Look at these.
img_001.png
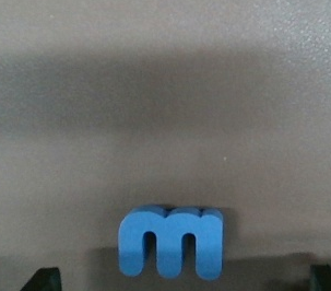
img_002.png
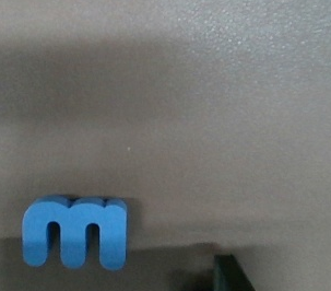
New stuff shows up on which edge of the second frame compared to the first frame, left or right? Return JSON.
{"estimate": "right"}
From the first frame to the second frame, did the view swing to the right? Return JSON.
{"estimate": "yes"}
